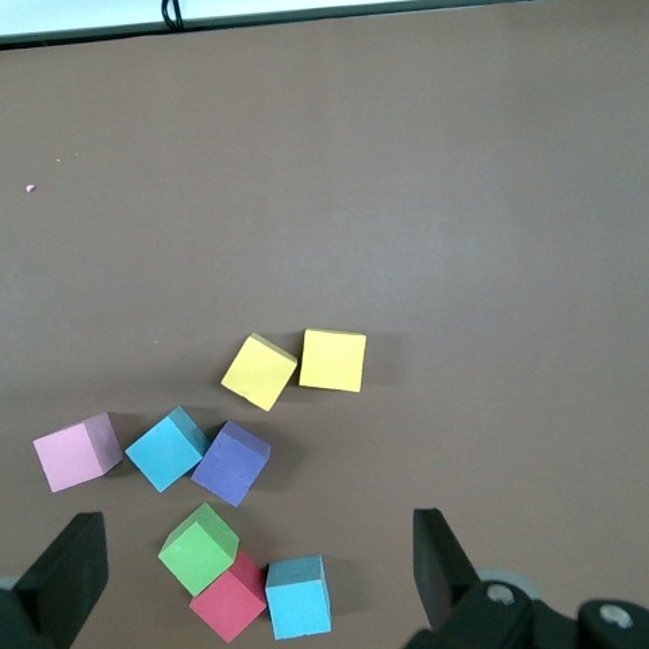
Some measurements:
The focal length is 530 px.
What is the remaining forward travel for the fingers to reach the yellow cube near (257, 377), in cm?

Something like 38.1 cm.

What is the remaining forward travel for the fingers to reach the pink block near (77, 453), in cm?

Something like 37.5 cm.

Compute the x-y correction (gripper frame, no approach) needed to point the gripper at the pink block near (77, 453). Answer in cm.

Go 21.4 cm left and 11.8 cm down.

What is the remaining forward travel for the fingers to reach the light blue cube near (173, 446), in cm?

Something like 37.9 cm.

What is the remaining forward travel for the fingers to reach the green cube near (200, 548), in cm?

Something like 37.1 cm.

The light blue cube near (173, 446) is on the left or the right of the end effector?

Left, judging by the image.

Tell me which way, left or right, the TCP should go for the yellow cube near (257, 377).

It's left for the yellow cube near (257, 377).

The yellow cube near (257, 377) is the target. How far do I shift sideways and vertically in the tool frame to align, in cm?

Shift 2.5 cm left and 3.8 cm down.

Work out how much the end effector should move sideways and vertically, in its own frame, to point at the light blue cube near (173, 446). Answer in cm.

Move 11.4 cm left and 11.2 cm down.

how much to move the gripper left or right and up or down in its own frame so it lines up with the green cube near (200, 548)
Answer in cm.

Move the gripper 8.7 cm left and 22.1 cm down.

